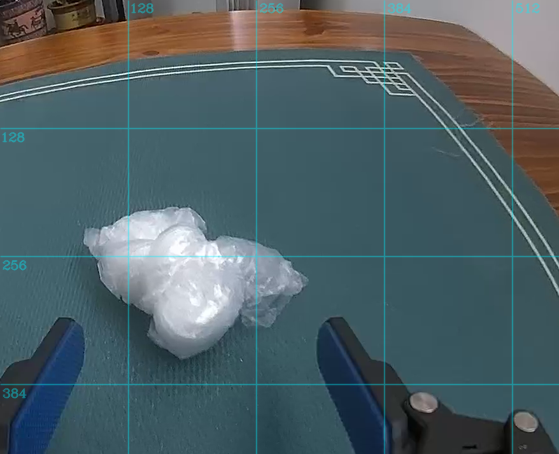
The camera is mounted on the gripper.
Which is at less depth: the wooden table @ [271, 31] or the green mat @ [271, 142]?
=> green mat
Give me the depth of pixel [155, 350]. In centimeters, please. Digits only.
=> 15.0
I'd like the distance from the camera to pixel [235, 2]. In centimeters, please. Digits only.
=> 100.3
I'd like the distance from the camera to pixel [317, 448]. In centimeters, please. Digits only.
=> 12.8
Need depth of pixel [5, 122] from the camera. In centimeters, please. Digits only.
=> 27.1
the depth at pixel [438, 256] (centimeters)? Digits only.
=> 19.8
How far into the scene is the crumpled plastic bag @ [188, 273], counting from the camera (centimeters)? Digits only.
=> 13.6
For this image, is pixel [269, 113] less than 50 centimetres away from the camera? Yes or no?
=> Yes
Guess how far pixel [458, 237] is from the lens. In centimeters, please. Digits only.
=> 20.8
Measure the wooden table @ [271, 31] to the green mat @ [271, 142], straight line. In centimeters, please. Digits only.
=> 24.8
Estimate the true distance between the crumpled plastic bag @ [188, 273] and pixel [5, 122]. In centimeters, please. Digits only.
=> 26.7
